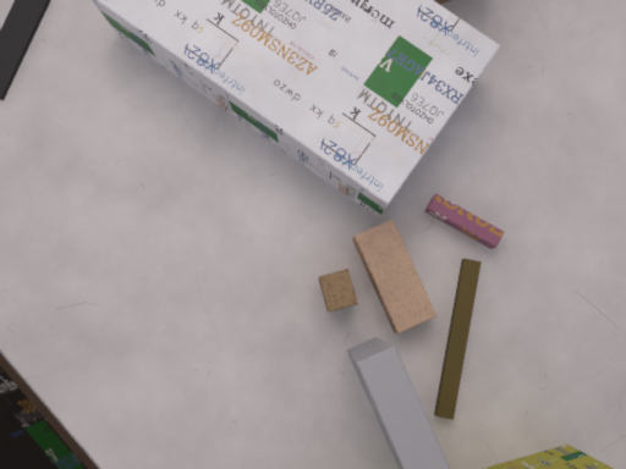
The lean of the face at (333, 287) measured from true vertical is 90°.
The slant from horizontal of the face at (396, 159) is 0°.
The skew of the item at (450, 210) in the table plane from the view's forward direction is 59°.
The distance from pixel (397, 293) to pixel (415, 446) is 124 millimeters.
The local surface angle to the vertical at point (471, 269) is 90°.
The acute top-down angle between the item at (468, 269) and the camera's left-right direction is 79°.
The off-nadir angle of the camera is 6°.
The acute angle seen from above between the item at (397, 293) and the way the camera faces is 22°.
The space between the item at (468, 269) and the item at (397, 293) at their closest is 14 millimeters.
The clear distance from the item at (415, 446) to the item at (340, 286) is 26 millimeters.
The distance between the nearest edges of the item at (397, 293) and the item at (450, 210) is 26 millimeters.
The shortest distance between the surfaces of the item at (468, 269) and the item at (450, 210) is 12 millimeters.
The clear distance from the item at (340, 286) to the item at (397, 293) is 14 millimeters.
